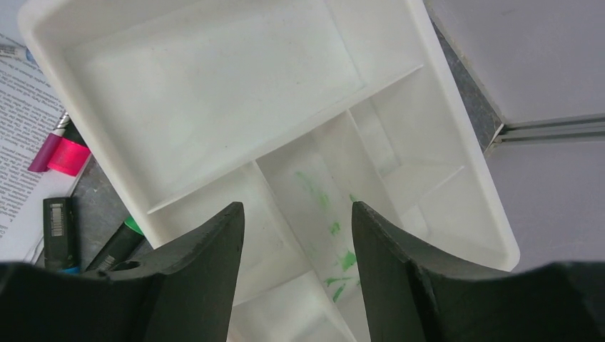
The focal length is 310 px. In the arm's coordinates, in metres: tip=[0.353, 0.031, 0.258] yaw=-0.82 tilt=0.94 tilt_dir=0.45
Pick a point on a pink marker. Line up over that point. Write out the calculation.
Pink marker: at (38, 167)
Spot straight below the gripper: (272, 199)
Error right in the image ≈ -0.182 m
Error up in the image ≈ 0.022 m
Image right, in the arm's axes = (cos(yaw), sin(yaw)) = (cos(-0.82), sin(-0.82)) = (0.682, -0.731)
Image up, in the arm's axes = (-sin(yaw), cos(yaw)) = (0.731, 0.682)
Move = error right · image right + error up · image up = -0.182 · (0.682, -0.731) + 0.022 · (0.731, 0.682) = (-0.108, 0.148) m
New position = tip + move = (0.353, 0.031) + (-0.108, 0.148) = (0.245, 0.179) m
Distance to move = √((-0.108)² + 0.148²) = 0.183 m
Lined up before the move (within 0.02 m)? 0.183 ≥ 0.02, so no
